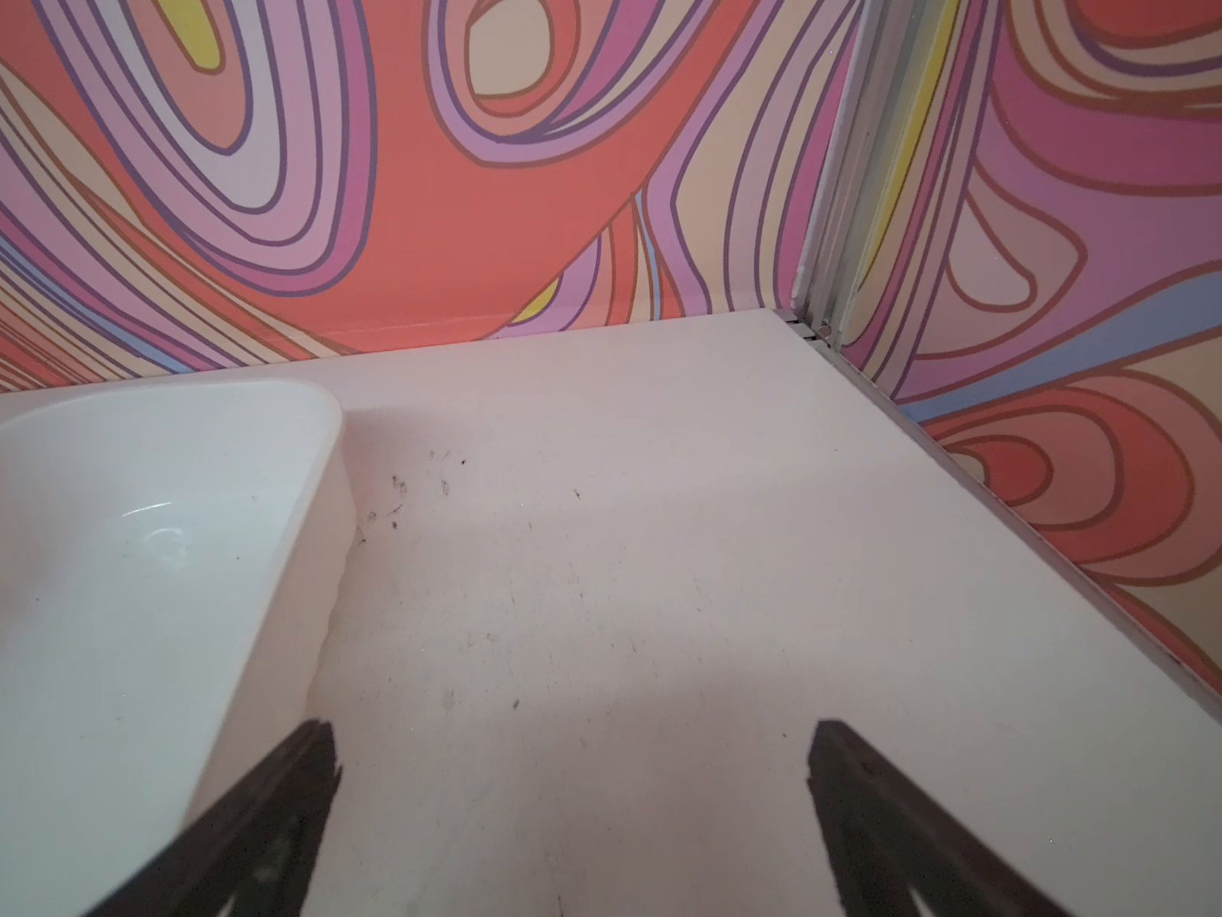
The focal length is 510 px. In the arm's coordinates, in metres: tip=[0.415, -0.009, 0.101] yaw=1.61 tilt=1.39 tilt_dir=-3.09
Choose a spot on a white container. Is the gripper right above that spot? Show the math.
White container: pixel (101, 568)
Spot straight below the gripper: (572, 907)
Gap right in the picture ≈ -0.221 m
Gap up in the picture ≈ 0.122 m
Picture right, in the arm's axes = (cos(yaw), sin(yaw)) = (cos(1.61), sin(1.61)) = (-0.039, 0.999)
Picture up, in the arm's axes = (-sin(yaw), cos(yaw)) = (-0.999, -0.039)
Move = gap right · picture right + gap up · picture up = -0.221 · (-0.039, 0.999) + 0.122 · (-0.999, -0.039) = (-0.113, -0.226) m
New position = tip + move = (0.415, -0.009) + (-0.113, -0.226) = (0.302, -0.235) m
Distance to move = √((-0.113)² + (-0.226)²) = 0.253 m
Lined up (within 0.02 m)? 0.253 ≥ 0.02, so no
